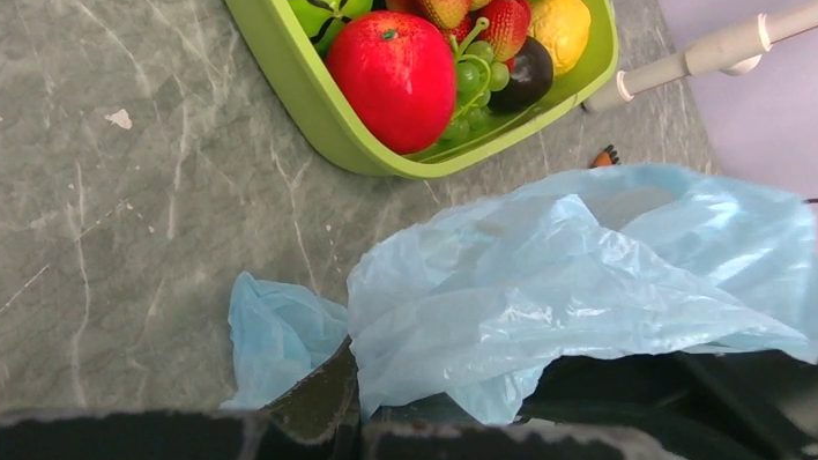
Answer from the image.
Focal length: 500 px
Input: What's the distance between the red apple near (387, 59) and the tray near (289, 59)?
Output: Roughly 5.8 centimeters
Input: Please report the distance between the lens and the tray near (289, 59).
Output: Roughly 27.4 centimeters
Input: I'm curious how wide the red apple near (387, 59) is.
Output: Roughly 6.4 centimeters
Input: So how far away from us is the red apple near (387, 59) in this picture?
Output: Roughly 25.8 centimeters
